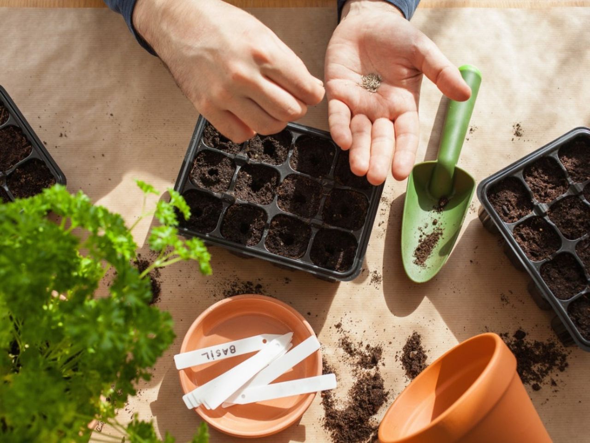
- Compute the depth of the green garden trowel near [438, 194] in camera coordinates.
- Around 28.4 inches.
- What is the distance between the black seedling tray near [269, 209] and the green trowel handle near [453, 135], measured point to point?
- Around 7.6 inches.
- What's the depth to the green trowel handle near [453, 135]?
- Around 28.0 inches.
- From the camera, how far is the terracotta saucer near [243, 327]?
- Around 27.3 inches.
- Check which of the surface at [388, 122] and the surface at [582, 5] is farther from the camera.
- The surface at [582, 5].
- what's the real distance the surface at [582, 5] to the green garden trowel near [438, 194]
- Around 10.1 inches.
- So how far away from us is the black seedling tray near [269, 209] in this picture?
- Around 26.5 inches.
